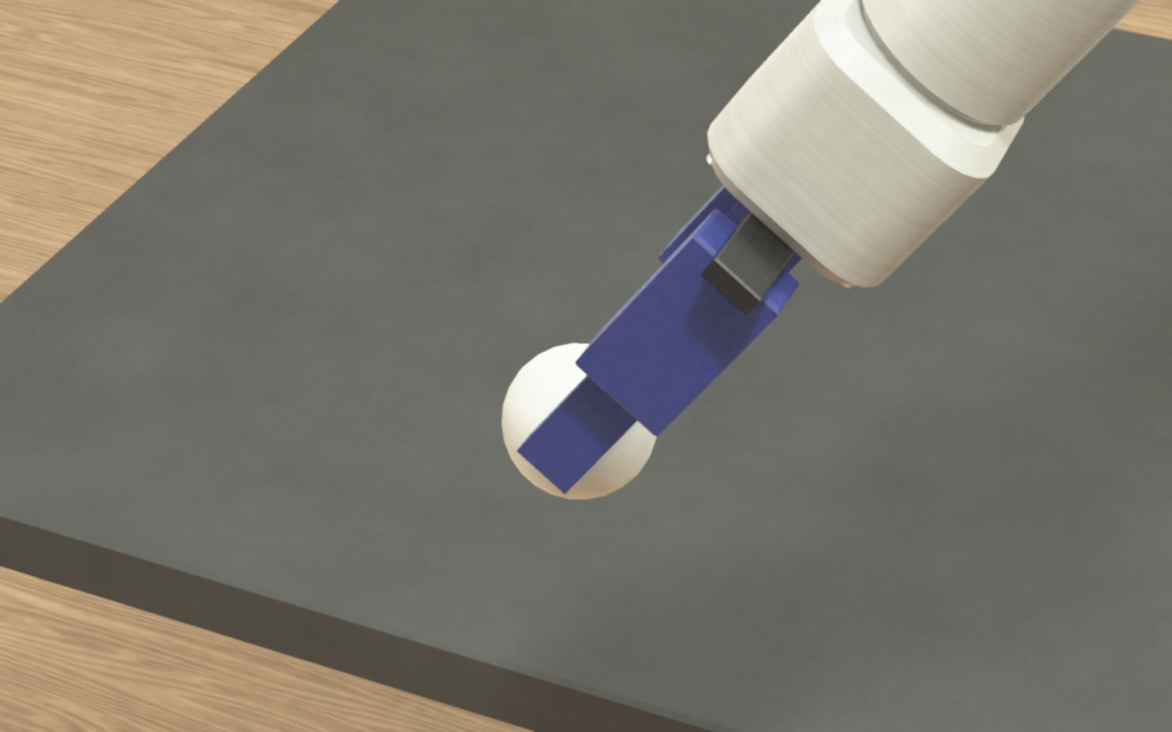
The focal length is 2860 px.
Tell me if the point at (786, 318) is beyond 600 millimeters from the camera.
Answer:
yes
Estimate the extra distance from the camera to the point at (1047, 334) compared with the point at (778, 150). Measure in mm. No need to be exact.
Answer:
522
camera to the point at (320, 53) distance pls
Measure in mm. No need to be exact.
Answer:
1368
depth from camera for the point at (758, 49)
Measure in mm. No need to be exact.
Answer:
1364
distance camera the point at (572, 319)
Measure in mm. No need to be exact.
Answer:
1180
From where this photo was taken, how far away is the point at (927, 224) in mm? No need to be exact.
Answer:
645
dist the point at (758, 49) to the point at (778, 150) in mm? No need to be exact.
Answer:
728
